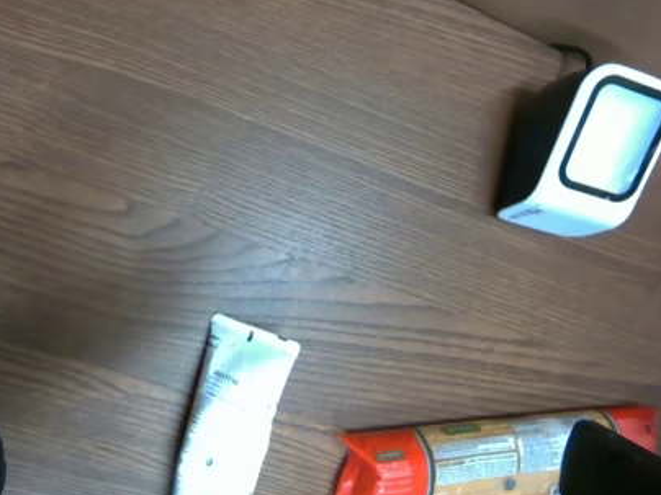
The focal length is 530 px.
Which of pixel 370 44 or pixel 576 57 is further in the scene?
pixel 576 57

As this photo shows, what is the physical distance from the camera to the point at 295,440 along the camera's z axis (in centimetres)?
41.2

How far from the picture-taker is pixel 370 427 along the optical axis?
43.3 centimetres

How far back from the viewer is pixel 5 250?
347 millimetres

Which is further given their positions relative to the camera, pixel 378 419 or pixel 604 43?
pixel 604 43

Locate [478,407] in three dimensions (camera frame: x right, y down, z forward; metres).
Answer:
(0.125, 0.138, 0.466)

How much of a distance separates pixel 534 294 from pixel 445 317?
8.9cm

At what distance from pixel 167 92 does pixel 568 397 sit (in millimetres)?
432

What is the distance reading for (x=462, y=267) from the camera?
1.522ft

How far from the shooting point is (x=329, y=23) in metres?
0.43

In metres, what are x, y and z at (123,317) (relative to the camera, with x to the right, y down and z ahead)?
(-0.151, 0.051, 0.372)

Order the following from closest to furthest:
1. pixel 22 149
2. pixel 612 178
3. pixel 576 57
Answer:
1. pixel 22 149
2. pixel 612 178
3. pixel 576 57

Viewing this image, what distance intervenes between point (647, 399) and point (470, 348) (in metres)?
0.20

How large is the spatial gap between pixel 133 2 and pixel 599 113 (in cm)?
35.1

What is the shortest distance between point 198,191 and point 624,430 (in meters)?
0.42

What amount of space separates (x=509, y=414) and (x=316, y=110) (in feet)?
1.01

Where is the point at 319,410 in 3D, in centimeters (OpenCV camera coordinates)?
(-0.9, 13.0, 41.9)

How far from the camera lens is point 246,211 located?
0.40 metres

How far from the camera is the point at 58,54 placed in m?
0.36

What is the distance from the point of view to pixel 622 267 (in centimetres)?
51.9

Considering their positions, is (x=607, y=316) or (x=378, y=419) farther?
(x=607, y=316)

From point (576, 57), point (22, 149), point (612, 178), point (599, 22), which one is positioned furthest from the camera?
point (576, 57)

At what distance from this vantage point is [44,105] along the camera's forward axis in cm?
35.8
